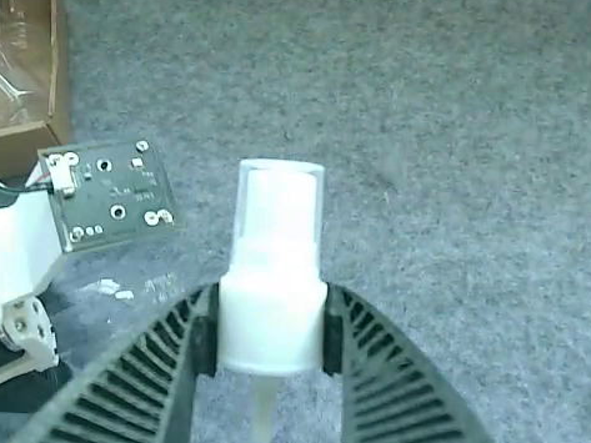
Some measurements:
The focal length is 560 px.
The distance between the lens and the spot at pixel (x=151, y=167) is 8 in.
The distance between the lens and the spot at pixel (x=124, y=55) is 15 in.
The distance between the lens and the spot at pixel (x=425, y=190) is 13 in.
